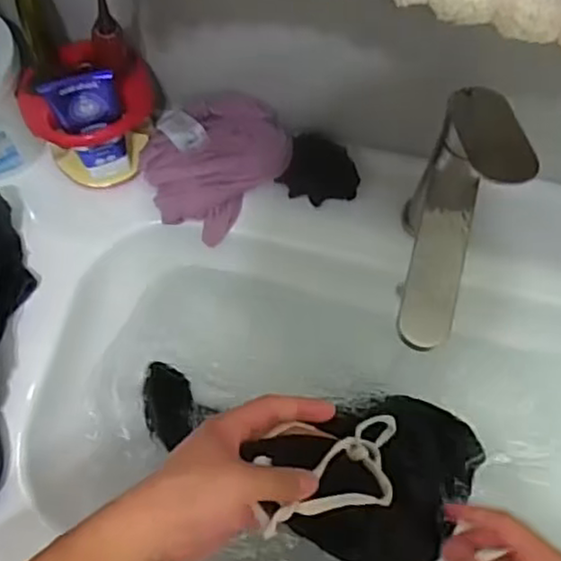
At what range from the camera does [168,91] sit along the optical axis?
662 mm

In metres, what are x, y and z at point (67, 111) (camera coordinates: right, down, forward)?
(-0.178, -0.141, 0.559)

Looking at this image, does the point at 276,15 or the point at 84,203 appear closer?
the point at 276,15

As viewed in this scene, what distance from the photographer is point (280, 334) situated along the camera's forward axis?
671mm

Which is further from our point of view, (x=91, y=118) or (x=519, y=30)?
(x=91, y=118)

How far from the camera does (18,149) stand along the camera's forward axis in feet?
2.101

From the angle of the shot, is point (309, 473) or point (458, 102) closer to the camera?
point (309, 473)

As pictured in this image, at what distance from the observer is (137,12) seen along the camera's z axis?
23.10 inches

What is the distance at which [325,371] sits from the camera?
2.186 feet

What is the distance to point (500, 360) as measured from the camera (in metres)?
0.722

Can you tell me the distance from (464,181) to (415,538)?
0.986 feet

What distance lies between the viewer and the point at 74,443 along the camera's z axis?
0.624 m

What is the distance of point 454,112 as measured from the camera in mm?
516

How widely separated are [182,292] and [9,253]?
186 mm

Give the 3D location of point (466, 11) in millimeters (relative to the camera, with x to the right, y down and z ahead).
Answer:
(74, -107, 279)

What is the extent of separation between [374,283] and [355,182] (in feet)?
0.327

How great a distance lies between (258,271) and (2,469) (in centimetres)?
29.5

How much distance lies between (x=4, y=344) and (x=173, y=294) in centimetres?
18.2

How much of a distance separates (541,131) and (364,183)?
0.159 meters

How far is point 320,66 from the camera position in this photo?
2.005 feet

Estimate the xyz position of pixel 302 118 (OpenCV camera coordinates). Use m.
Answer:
(0.020, -0.152, 0.645)

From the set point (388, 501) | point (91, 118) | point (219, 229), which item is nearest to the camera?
point (388, 501)

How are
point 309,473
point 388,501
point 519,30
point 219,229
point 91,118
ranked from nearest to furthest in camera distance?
point 519,30, point 309,473, point 388,501, point 91,118, point 219,229
